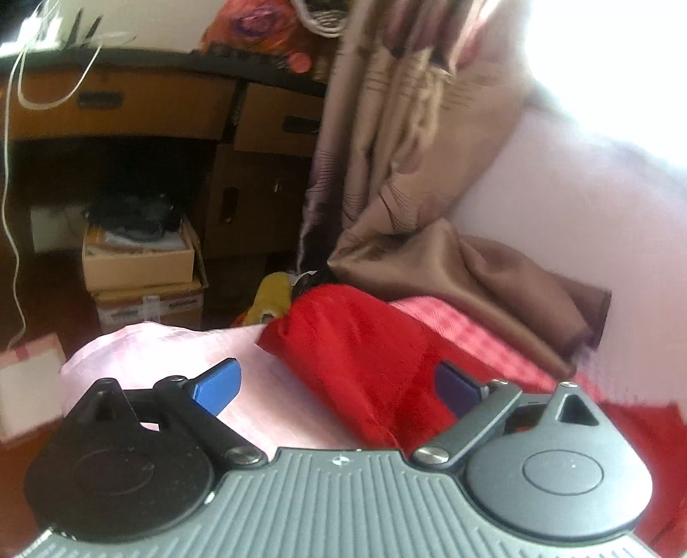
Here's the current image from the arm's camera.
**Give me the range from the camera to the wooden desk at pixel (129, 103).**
Roughly 428 mm

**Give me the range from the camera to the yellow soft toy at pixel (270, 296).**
Roughly 751 mm

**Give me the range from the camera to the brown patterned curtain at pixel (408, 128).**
Roughly 449 mm

